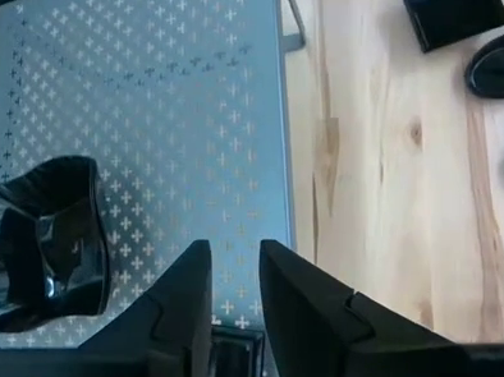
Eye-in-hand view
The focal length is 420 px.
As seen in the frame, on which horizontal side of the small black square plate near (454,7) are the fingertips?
left

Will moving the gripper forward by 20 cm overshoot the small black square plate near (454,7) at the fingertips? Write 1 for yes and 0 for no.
0

